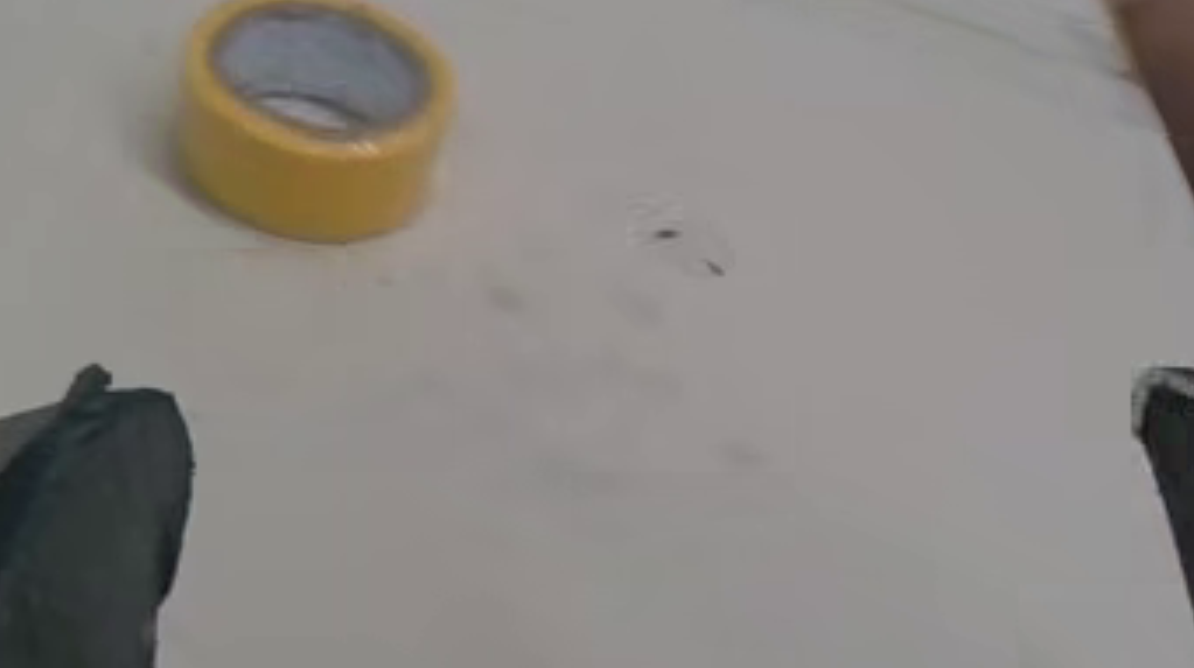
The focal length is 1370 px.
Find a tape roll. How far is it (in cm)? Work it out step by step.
Position in the image: (316, 99)
Endpoints: (182, 90), (439, 142)
Apparent size = sqrt((439 - 182)^2 + (142 - 90)^2) = 262 px
Actual size: about 4.4 cm
Distance from the camera = focal length * actual size / apparent size = 1370 * 4.4 / 262 = 23.0 cm
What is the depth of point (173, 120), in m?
0.25
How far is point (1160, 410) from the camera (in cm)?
9.8
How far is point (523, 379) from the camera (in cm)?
23.8
